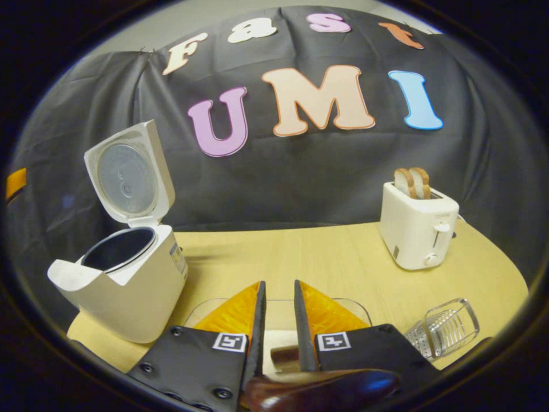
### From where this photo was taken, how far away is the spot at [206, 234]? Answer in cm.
69.1 cm

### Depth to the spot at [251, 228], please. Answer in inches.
29.5 in

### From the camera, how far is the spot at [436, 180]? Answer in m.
0.481 m

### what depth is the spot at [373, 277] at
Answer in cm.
32.9 cm

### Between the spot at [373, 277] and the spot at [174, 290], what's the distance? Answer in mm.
421 mm

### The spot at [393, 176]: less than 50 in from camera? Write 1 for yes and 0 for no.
1

